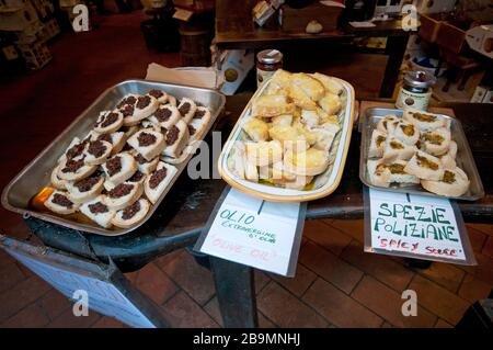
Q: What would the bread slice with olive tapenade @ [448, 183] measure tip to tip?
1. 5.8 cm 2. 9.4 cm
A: 2.
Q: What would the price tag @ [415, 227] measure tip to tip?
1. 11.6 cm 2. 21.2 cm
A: 2.
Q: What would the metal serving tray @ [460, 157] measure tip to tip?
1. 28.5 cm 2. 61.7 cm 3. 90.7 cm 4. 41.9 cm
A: 1.
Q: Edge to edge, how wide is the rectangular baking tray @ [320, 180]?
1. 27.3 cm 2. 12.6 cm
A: 1.
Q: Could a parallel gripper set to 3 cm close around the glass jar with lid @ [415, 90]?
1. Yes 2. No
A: 2.
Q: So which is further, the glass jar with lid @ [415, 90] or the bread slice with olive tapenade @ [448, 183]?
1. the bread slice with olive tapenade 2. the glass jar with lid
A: 2.
